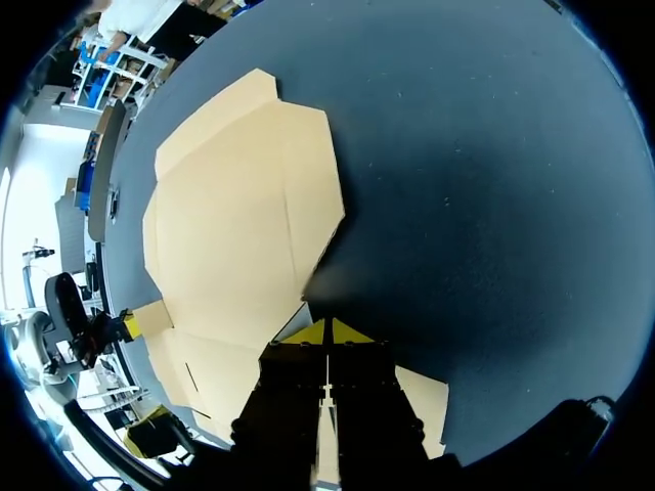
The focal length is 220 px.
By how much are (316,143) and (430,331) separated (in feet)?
0.416

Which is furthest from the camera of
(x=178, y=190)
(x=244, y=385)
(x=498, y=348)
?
(x=178, y=190)

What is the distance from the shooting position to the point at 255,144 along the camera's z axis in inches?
5.46

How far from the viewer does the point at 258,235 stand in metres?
0.137

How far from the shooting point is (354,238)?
11.6 cm

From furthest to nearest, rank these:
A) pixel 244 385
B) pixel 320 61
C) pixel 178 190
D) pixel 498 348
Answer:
pixel 178 190
pixel 244 385
pixel 320 61
pixel 498 348

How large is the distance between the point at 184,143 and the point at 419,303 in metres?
0.263

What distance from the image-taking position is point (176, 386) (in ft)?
0.606

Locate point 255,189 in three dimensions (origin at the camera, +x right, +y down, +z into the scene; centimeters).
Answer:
(-5.1, -3.9, 13.8)

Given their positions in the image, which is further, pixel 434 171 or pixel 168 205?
pixel 168 205

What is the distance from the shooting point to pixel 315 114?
0.122 metres

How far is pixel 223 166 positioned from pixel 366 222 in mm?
124

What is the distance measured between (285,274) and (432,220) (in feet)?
0.297

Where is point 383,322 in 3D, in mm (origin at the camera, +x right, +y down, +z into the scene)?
(29, 42, 111)

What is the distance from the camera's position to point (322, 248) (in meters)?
0.120

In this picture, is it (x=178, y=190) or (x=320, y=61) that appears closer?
(x=320, y=61)

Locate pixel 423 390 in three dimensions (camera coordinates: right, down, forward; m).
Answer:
(0.054, 0.084, 0.097)

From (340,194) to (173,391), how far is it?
0.310m

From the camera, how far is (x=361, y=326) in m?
0.115

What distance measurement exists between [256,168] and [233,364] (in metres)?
0.156

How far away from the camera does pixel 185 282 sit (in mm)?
175

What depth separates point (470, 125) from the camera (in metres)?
0.089

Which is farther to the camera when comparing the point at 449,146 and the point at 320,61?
the point at 320,61
